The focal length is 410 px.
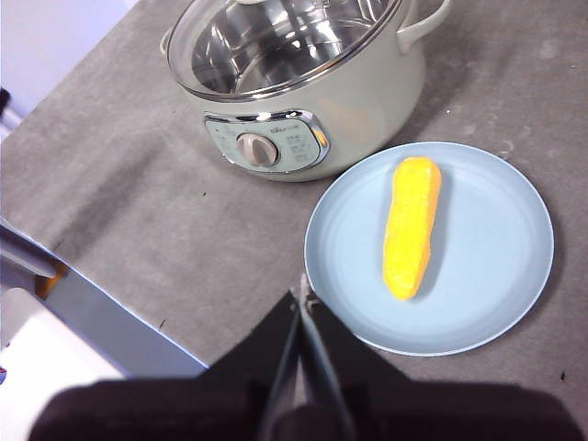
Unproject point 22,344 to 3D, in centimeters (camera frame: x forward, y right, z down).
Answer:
(46.4, -31.2, 14.1)

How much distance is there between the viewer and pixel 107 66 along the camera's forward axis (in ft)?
2.442

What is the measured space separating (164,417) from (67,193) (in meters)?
0.622

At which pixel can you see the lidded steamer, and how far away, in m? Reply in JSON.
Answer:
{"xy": [367, 101], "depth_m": 0.364}

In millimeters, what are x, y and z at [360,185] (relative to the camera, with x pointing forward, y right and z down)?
(409, 58, -34)

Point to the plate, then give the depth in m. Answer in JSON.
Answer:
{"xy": [495, 276], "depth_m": 0.330}

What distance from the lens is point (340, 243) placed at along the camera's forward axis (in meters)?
0.391

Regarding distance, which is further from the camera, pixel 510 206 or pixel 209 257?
pixel 209 257

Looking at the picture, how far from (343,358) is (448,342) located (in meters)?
0.258

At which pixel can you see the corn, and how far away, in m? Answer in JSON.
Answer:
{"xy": [410, 226], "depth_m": 0.340}

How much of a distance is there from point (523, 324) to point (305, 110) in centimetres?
23.7

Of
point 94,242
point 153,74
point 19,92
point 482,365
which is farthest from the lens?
point 19,92

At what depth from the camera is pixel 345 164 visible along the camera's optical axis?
0.409 m

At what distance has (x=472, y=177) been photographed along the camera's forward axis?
37.8 cm

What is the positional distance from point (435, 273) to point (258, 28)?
1.143 feet

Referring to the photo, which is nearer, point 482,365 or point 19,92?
point 482,365

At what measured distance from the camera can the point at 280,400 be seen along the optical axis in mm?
92

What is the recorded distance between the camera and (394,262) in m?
0.332

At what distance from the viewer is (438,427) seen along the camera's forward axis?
0.054 metres

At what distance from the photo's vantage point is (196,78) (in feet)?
1.334
